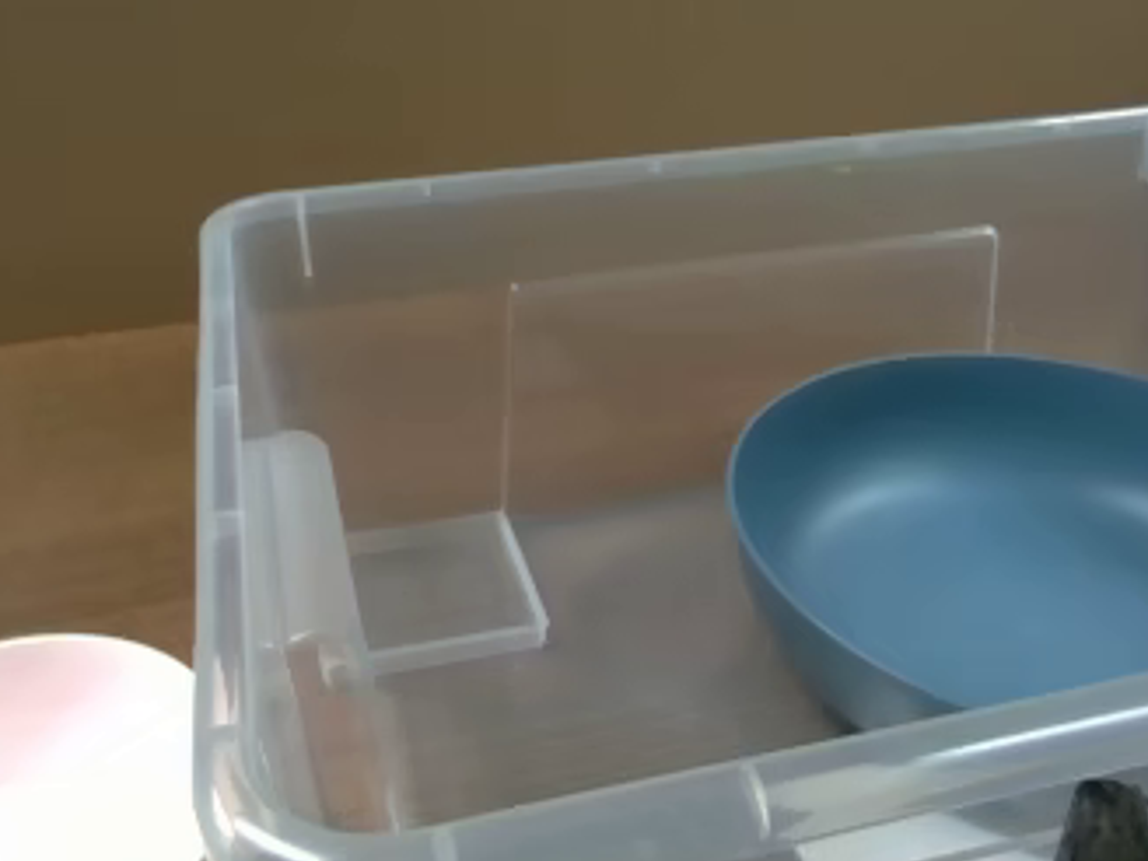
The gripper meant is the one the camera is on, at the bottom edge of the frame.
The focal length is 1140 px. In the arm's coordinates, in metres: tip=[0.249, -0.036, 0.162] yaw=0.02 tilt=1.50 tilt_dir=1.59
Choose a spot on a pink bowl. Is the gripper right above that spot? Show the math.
Pink bowl: at (43, 715)
Where the gripper would land: below the picture
Error right in the picture ≈ -0.135 m
Error up in the picture ≈ 0.165 m
Picture right, in the arm's axes = (cos(yaw), sin(yaw)) = (cos(0.02), sin(0.02)) = (1.000, 0.020)
Picture up, in the arm's axes = (-sin(yaw), cos(yaw)) = (-0.020, 1.000)
Move = error right * picture right + error up * picture up = -0.135 * (1.000, 0.020) + 0.165 * (-0.020, 1.000) = (-0.138, 0.162) m
Goal = tip + move = (0.249, -0.036) + (-0.138, 0.162) = (0.111, 0.126) m
Distance to move = sqrt((-0.138)^2 + 0.162^2) = 0.213 m
Lined up (within 0.02 m)? 0.213 >= 0.02, so no
